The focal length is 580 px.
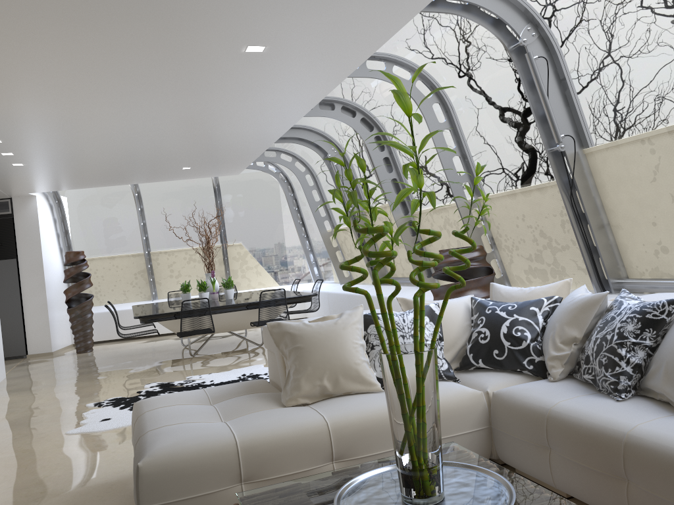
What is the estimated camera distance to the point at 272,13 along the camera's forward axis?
3.82m

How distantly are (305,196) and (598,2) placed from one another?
6840 millimetres

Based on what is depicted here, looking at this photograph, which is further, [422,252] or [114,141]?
[114,141]

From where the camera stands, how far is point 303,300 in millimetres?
8247

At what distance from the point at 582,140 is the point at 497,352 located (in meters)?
2.19

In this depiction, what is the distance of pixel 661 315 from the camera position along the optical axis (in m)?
2.71

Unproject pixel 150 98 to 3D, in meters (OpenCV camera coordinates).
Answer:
(-1.73, -1.43, 5.41)

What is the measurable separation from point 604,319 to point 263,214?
9.58 metres

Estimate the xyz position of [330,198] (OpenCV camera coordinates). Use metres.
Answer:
(-0.11, -0.95, 10.26)

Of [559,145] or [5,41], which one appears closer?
[5,41]

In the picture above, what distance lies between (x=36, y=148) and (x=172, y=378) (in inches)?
125

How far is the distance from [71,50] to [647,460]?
4199 mm

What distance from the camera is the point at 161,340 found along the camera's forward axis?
10988 mm

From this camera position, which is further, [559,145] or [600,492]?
[559,145]

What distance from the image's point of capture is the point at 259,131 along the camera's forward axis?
7218 mm

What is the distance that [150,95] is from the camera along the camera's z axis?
529cm

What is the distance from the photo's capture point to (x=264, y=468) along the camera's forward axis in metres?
2.77

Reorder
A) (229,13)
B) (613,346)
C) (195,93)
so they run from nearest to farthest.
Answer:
(613,346) → (229,13) → (195,93)

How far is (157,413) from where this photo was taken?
3.35 metres

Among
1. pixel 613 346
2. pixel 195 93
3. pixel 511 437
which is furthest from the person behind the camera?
pixel 195 93

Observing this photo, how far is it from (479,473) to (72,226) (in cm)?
1116

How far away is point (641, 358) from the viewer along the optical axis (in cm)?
271

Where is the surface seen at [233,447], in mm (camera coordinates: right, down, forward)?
(-485, 919, 2749)
